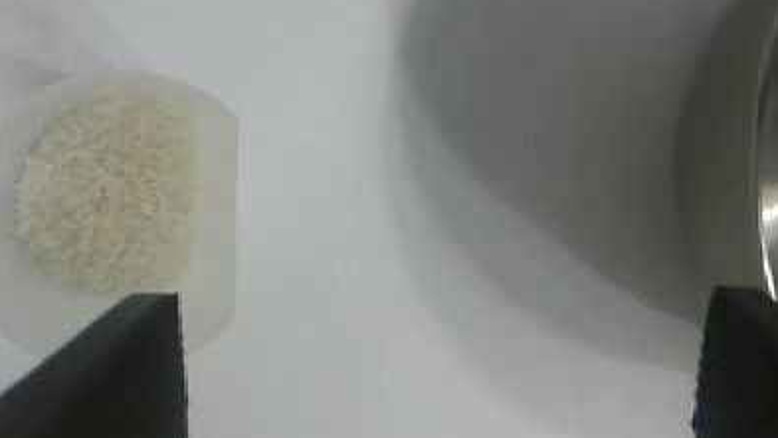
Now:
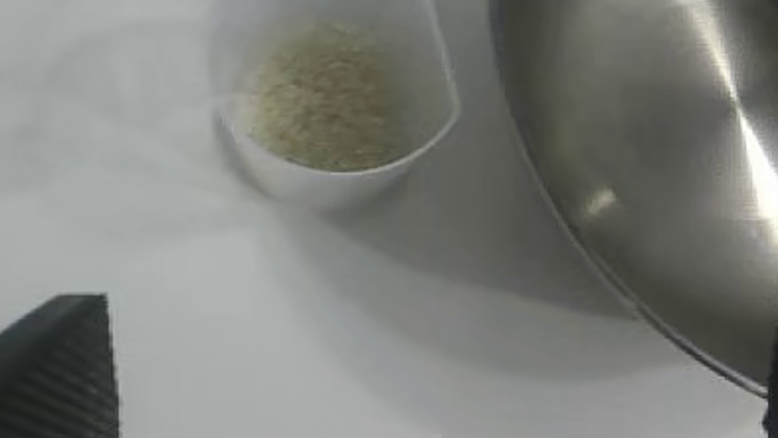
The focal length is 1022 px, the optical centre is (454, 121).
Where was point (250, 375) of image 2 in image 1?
out of view
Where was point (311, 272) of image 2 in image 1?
hidden
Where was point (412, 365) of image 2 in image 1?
out of view
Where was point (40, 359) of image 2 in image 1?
on the gripper
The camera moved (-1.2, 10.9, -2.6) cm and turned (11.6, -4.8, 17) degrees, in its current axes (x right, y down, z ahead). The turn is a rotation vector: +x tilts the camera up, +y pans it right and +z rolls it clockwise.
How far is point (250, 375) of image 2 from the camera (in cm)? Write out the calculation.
Match in image 1: out of view, so can't triangulate
Depth ≈ 30.2 cm
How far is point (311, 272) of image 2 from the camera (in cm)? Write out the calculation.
Match in image 1: hidden, so can't triangulate
Depth ≈ 31.4 cm
